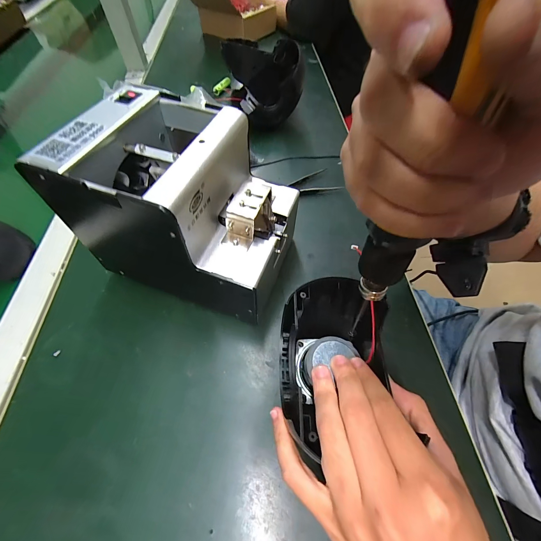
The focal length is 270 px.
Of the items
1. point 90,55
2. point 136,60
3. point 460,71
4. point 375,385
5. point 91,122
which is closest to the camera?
point 460,71

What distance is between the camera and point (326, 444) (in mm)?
150

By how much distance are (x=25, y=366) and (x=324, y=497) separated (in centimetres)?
28.4

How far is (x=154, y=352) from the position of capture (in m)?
0.26

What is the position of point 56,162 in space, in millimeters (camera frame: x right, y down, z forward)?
(-145, -73, 182)

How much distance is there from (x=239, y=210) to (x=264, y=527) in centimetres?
23.6

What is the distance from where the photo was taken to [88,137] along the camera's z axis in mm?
199

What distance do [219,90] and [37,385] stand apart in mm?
563

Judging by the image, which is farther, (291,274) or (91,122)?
(291,274)

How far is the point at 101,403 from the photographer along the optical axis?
0.23 meters

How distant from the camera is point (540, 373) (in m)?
0.25

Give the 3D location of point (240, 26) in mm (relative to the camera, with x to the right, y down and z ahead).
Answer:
(-78, -631, 692)

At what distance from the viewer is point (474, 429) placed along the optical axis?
0.33 m

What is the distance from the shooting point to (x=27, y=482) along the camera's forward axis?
20.7 cm

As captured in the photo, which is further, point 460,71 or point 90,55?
point 90,55

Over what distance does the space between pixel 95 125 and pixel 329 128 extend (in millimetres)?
385

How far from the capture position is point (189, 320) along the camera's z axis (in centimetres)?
27.4

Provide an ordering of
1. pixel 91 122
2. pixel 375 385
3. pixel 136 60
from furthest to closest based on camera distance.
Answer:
pixel 136 60 > pixel 91 122 > pixel 375 385

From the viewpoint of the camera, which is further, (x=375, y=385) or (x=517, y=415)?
(x=517, y=415)

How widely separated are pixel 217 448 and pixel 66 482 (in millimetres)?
117

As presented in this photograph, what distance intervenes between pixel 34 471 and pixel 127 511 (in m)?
0.08

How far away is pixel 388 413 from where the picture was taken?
15.4cm

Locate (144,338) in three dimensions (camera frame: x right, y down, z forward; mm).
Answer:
(-125, 68, 267)
